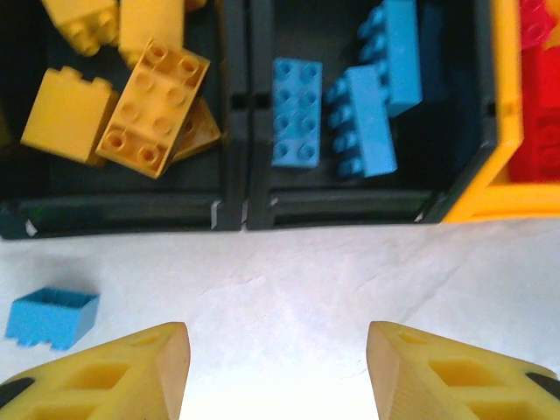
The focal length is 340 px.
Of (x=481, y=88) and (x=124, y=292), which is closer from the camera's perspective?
(x=481, y=88)

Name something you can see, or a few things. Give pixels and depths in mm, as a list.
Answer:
- bins [232, 210]: 173 mm

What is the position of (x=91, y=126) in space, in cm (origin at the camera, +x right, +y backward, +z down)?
(-9.3, -17.2, -4.3)

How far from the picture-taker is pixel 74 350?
0.202 meters

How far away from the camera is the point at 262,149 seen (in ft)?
0.476

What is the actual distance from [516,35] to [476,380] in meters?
0.170

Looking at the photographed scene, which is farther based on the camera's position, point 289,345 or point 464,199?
point 289,345

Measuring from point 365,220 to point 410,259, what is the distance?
6.6 centimetres

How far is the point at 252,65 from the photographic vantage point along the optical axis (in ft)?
0.465

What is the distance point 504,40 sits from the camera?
6.44 inches

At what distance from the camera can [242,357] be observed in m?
0.219

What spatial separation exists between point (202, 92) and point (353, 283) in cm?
15.5

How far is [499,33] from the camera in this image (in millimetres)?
164

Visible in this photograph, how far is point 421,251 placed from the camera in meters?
0.242

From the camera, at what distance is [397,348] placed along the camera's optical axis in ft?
0.239

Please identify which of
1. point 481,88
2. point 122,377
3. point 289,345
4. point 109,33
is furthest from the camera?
point 289,345

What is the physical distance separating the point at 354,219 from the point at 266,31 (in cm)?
10.9

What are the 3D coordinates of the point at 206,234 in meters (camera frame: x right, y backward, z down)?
(-0.043, -0.216, 0.015)
